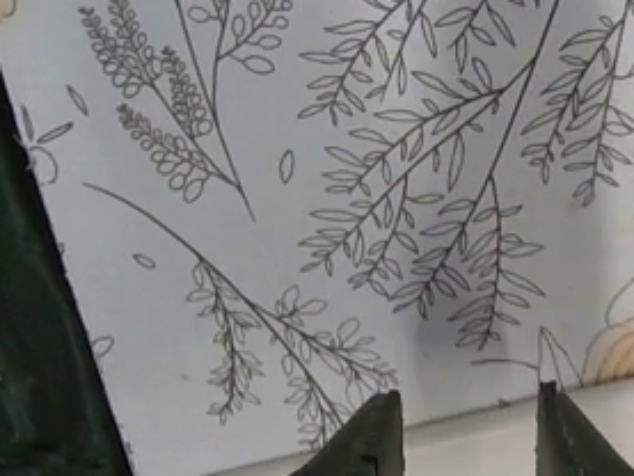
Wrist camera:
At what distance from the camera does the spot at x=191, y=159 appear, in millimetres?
160 millimetres
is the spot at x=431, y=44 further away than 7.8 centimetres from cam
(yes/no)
Yes
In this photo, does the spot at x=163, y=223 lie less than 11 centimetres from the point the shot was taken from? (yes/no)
No
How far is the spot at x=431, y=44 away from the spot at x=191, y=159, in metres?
0.046 metres
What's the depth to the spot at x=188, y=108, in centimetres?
15.6 centimetres
